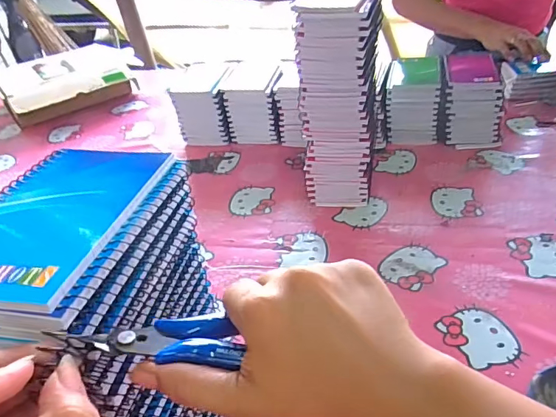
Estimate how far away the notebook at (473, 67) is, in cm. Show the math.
Edges: (446, 68), (498, 67)
Real span ≈ 9.3 cm
Span in pixels = sqrt((498 - 446)^2 + (68 - 67)^2) = 52 px
Focal length ≈ 450 px
Distance = focal length * real span / span in pixels = 450 * 9.3 / 52 = 80.5 cm
